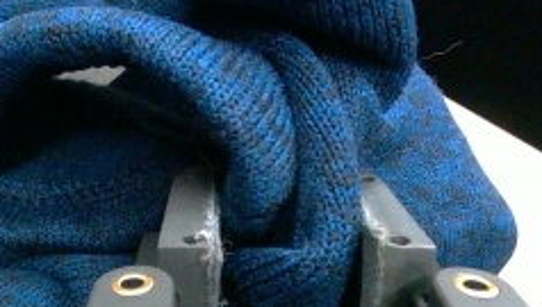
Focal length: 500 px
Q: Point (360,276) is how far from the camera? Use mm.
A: 89 millimetres.
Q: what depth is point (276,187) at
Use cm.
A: 9.0 centimetres.
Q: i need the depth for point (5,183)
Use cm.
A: 9.8 centimetres.
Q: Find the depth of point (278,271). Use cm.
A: 8.6 centimetres.
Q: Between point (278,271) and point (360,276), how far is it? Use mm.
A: 15 millimetres.
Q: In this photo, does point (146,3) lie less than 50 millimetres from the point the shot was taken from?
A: Nope.
